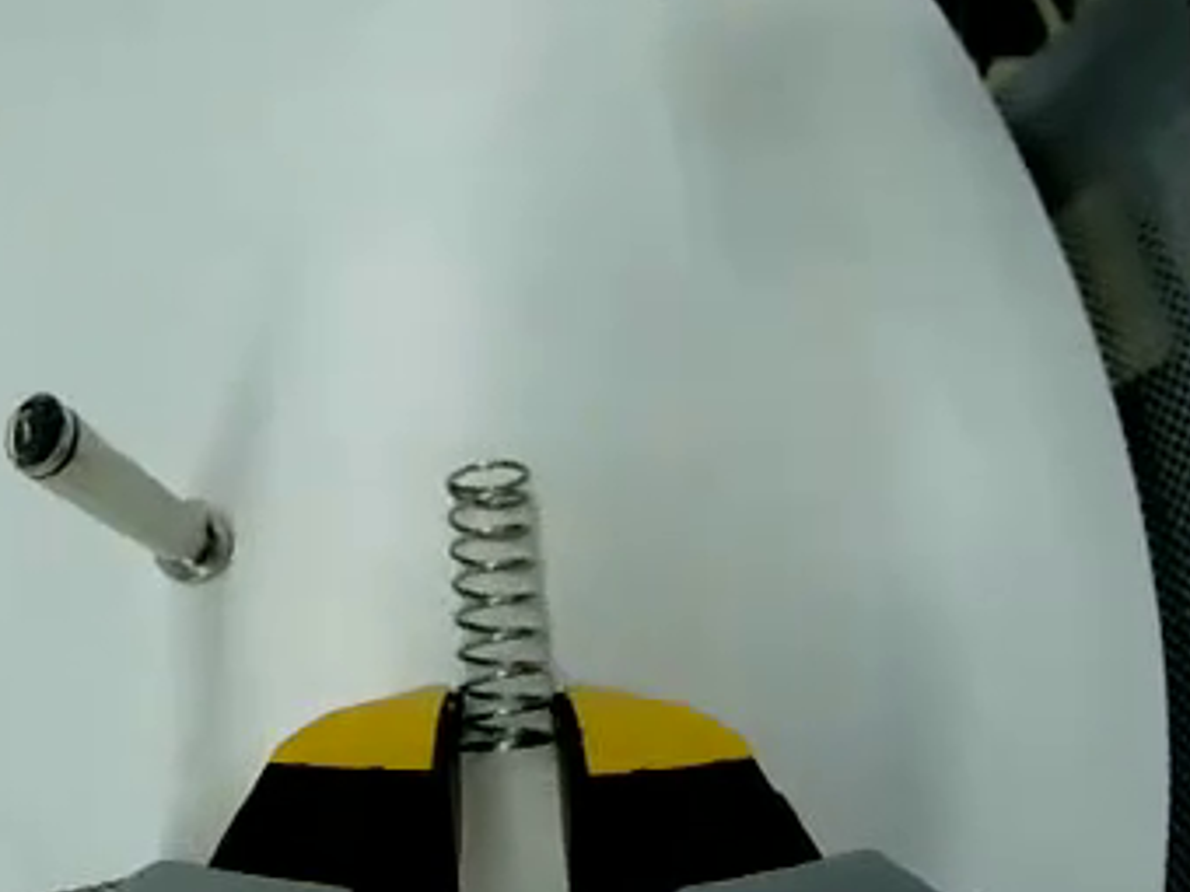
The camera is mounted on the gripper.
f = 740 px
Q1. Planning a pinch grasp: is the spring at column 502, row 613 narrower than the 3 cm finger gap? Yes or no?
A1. yes

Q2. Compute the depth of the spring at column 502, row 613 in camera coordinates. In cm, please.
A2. 13.3

